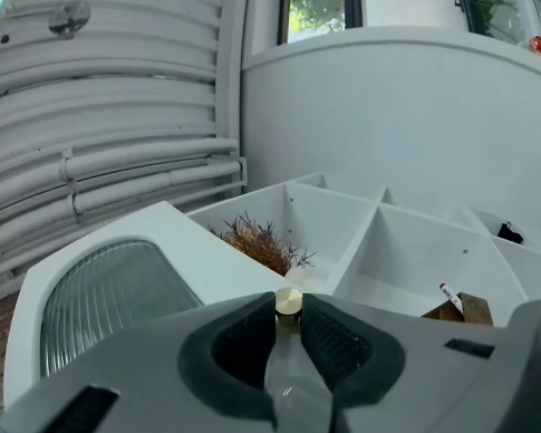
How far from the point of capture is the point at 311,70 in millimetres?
780

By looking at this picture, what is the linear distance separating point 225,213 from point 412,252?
0.52 metres

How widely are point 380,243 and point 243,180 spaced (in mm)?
1047

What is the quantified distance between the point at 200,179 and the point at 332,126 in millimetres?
828

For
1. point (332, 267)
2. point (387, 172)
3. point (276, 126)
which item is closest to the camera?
point (332, 267)

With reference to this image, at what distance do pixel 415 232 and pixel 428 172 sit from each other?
1.539 ft

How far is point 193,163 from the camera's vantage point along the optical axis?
1.28 m

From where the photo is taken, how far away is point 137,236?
7.52 inches

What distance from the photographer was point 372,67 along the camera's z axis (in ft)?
1.88

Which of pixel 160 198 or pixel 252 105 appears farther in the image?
pixel 252 105

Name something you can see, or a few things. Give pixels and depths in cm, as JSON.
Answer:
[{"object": "small brass knob", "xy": [289, 302], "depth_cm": 10.6}]

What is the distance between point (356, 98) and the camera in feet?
2.25

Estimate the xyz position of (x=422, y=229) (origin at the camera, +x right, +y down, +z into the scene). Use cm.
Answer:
(39.3, 3.8, 34.3)

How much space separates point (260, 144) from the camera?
1.22m

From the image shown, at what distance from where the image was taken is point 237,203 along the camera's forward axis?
1.460 feet

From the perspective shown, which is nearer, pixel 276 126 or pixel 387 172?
pixel 387 172

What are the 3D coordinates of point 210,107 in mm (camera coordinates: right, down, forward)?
(-526, -915, 1247)

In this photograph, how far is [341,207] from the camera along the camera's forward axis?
1.582 ft
